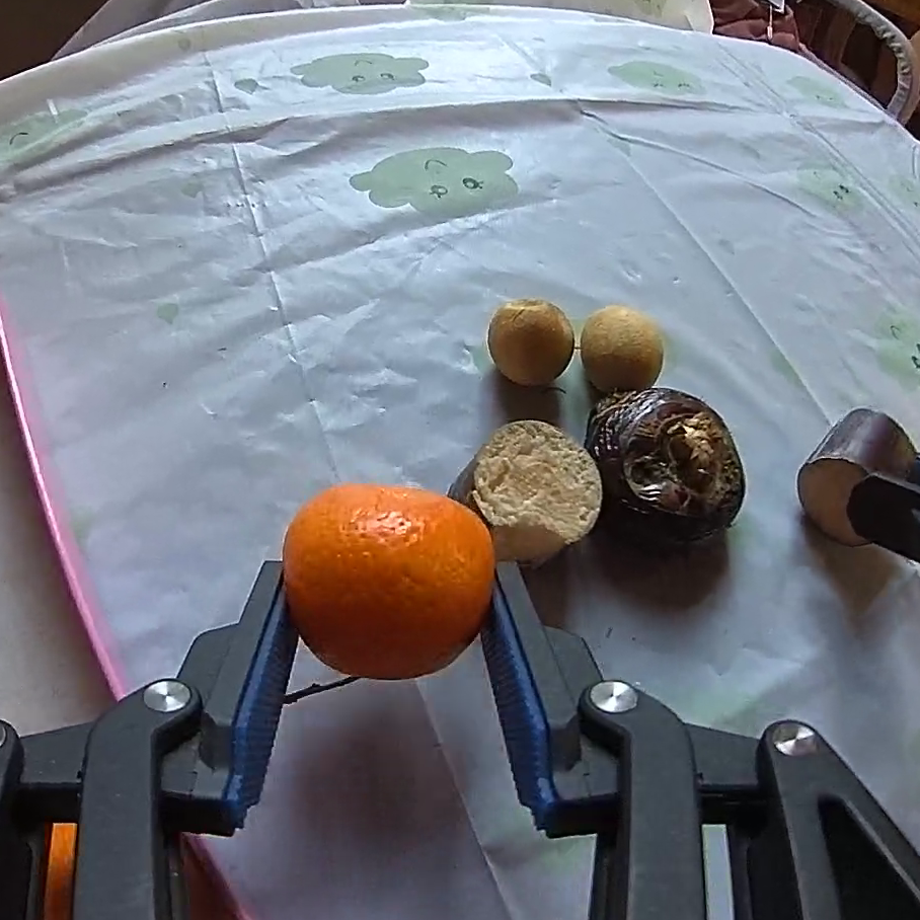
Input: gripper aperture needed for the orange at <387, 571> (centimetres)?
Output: approx. 3.6 cm
